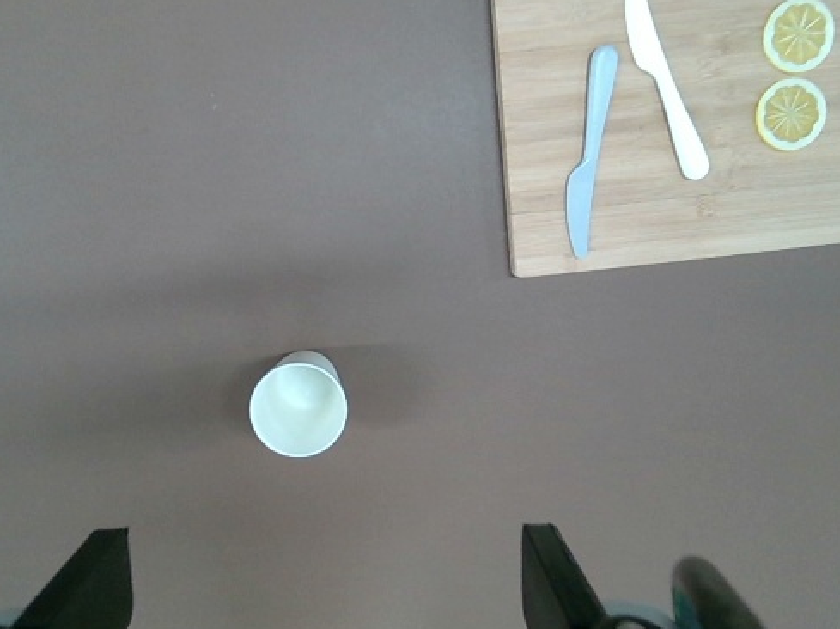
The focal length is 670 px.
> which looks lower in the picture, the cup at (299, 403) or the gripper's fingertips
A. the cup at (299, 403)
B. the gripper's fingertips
B.
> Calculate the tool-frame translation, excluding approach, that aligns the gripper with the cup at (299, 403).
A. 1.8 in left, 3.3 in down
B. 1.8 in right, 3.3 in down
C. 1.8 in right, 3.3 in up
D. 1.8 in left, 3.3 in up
A.
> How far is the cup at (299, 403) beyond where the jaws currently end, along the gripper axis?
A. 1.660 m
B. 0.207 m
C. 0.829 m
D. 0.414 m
D.
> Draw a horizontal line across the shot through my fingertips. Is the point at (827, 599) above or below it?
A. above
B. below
B.
